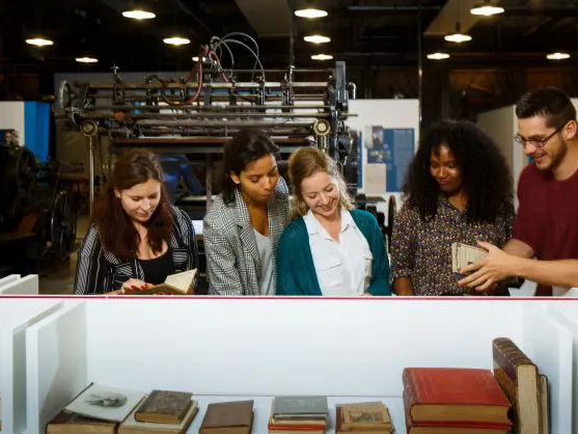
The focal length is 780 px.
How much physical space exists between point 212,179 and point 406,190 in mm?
2341

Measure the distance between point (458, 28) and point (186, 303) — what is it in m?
8.23

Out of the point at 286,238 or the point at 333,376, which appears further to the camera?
the point at 286,238

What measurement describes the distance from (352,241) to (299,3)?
6951 mm

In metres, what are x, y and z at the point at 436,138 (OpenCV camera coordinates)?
(0.51, -0.27, 2.65)

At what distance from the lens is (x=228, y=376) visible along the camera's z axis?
1973mm

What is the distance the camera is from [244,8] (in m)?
9.14

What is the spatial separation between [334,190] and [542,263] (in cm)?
74

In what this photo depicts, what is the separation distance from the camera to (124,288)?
2340mm

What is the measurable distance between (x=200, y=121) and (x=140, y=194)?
65.2 inches

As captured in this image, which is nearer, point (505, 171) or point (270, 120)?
point (505, 171)

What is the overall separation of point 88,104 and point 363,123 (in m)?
4.23

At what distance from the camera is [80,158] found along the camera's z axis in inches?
348

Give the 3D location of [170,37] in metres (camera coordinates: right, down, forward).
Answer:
(-1.44, -2.17, 9.45)

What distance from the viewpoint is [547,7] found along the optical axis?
30.4 feet

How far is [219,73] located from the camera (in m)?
4.46

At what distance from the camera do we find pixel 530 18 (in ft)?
30.7

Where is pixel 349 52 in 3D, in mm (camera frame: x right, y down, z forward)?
(714, -1951, 9193)

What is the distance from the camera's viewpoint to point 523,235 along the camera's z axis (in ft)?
8.28

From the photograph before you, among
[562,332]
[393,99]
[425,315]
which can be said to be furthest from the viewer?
[393,99]

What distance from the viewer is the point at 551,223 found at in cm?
245

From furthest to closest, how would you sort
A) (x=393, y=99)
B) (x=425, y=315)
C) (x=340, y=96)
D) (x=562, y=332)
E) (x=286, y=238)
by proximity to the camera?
(x=393, y=99) → (x=340, y=96) → (x=286, y=238) → (x=425, y=315) → (x=562, y=332)

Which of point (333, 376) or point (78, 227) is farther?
point (78, 227)
